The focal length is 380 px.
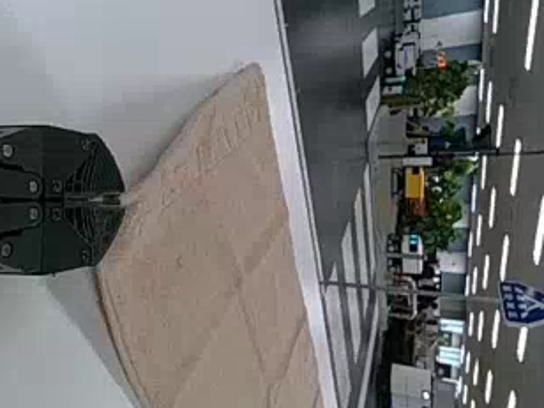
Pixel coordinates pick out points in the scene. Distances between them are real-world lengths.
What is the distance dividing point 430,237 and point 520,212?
305.5 cm

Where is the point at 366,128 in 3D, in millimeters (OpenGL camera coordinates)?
(1580, 1281, -6519)

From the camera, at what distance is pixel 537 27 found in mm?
6798

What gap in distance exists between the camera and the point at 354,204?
218.71 inches

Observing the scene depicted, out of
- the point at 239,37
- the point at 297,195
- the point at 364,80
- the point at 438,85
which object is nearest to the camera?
the point at 239,37

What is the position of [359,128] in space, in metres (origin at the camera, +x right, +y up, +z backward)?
(1.333, 1.169, -5.944)

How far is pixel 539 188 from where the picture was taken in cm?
651.8

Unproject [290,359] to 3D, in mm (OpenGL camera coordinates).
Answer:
(27, -236, -585)

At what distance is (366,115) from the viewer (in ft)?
21.360

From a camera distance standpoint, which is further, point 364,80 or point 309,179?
point 364,80

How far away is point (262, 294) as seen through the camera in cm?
49.0

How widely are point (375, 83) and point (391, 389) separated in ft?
20.571

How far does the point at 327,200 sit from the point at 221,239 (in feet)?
12.636

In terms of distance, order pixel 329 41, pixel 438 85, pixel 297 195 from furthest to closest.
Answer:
1. pixel 438 85
2. pixel 329 41
3. pixel 297 195

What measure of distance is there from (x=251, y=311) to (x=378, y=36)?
853.7cm

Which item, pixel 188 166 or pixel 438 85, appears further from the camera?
pixel 438 85

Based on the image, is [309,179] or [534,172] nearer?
[309,179]

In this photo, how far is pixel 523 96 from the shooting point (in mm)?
7703

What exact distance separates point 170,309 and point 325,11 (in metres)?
4.343

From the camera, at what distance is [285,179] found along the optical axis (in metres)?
0.595

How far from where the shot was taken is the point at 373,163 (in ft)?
22.839

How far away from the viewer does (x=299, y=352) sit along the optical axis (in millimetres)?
621

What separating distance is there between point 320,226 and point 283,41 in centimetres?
184.5
